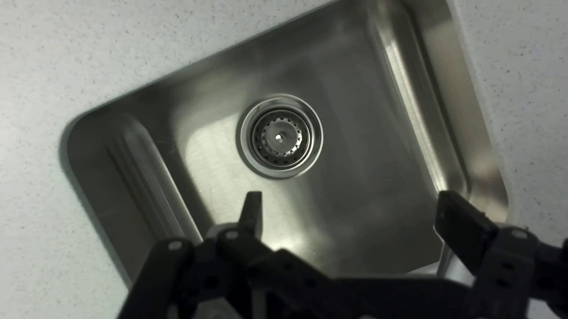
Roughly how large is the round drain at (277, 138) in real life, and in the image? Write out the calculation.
Physical size: about 12.1 cm
Edge pixels: (242, 156), (318, 118)
Size in pixels = sqrt((318 - 242)^2 + (156 - 118)^2) = 85 px
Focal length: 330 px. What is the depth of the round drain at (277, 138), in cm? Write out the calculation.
Depth = focal length * physical size / size in pixels = 330 * 12.1 / 85 = 47.0 cm
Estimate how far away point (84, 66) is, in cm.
29.0
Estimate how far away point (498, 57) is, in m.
0.281
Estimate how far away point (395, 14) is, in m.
0.386
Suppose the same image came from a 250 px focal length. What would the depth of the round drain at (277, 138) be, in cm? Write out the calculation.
Depth = focal length * physical size / size in pixels = 250 * 12.1 / 85 = 35.6 cm
